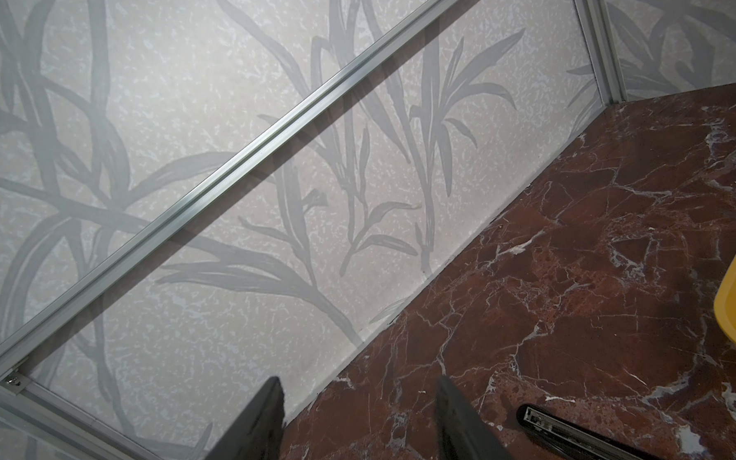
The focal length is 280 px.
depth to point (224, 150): 44.1 cm
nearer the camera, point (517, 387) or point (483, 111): point (517, 387)
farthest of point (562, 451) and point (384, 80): point (384, 80)
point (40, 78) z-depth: 35.3 cm
